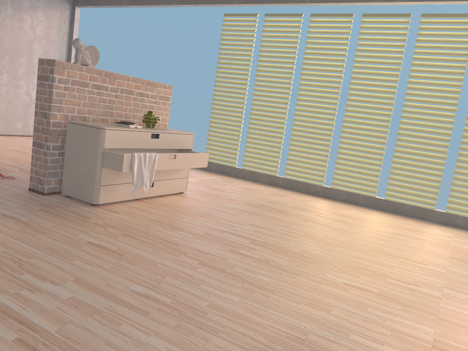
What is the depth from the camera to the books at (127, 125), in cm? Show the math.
Edge pixels: (115, 122), (142, 127)
True size across the view ≈ 23.2 cm
Size in the image = √((142 - 115)² + (127 - 122)²) = 27 px
Focal length ≈ 410 px
Depth = focal length × true size / size in the image = 410 × 23.2 / 27 = 352.3 cm
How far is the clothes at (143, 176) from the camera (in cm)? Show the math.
Edge pixels: (145, 152), (145, 194)
True size across the view ≈ 32.9 cm
Size in the image = 194 - 152 = 42 px
Depth = focal length × true size / size in the image = 410 × 32.9 / 42 = 321.2 cm
